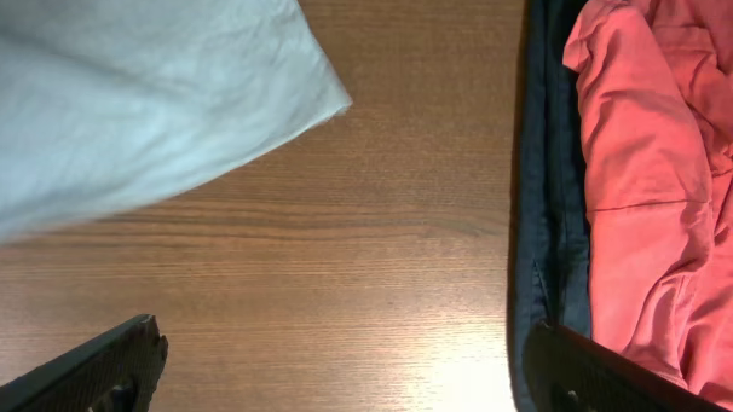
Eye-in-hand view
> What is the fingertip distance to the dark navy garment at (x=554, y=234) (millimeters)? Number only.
284
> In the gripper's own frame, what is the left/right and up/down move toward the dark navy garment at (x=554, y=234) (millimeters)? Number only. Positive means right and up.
(172, -93)
